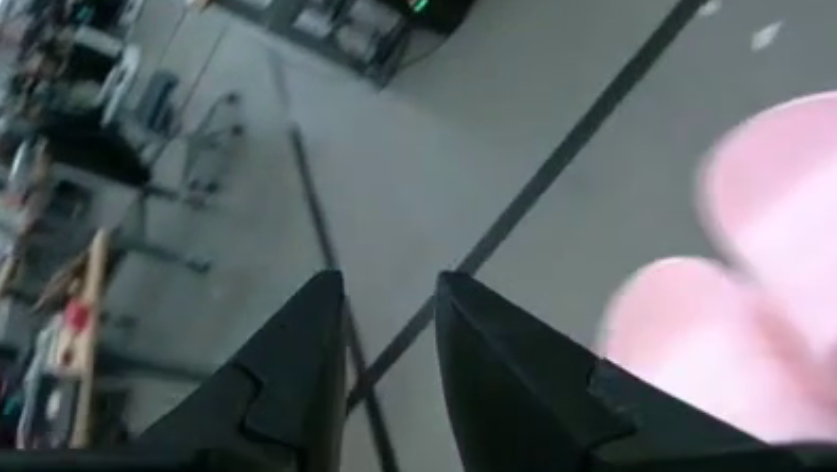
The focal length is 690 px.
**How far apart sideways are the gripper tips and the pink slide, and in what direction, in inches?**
6.1 inches to the right

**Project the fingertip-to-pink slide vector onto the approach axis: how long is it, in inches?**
around 3.8 inches

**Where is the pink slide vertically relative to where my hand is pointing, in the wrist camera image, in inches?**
2.9 inches down

